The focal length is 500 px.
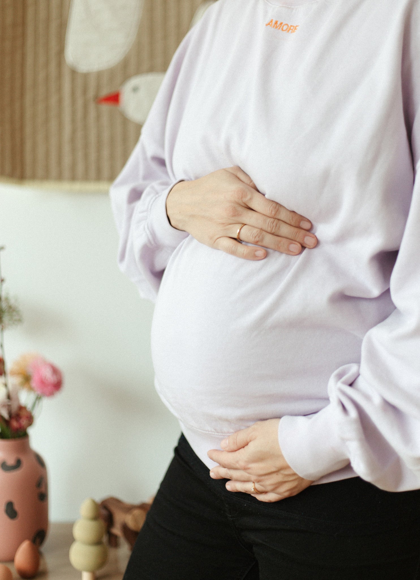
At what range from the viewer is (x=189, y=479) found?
760 millimetres

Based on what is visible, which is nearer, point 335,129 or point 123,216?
point 335,129

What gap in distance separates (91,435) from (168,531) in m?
0.73

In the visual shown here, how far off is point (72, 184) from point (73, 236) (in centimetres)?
14

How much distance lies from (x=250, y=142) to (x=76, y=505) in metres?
1.23

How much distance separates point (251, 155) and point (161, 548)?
581 mm

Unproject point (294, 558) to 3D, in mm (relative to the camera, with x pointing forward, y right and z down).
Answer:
(602, 102, 324)

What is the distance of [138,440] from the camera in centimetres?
142

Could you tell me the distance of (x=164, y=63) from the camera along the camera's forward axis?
1.29 m

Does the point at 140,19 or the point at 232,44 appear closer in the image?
the point at 232,44

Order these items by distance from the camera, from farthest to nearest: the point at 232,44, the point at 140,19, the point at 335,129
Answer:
1. the point at 140,19
2. the point at 232,44
3. the point at 335,129

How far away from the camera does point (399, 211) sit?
0.56m

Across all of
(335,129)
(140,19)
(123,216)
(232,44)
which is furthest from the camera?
(140,19)

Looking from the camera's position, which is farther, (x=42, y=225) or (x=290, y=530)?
(x=42, y=225)

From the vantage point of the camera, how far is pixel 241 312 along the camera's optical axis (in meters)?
0.61

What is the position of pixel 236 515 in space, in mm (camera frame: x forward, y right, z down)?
(667, 36, 302)

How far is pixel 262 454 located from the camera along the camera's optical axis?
59 centimetres

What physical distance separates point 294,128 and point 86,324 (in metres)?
0.98

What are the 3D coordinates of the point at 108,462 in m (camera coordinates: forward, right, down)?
(1.43, -0.29, 0.50)

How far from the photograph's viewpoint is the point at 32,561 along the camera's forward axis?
111cm

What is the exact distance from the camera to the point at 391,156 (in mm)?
540

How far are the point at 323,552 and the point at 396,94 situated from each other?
0.52 metres

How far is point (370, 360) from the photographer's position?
0.54m
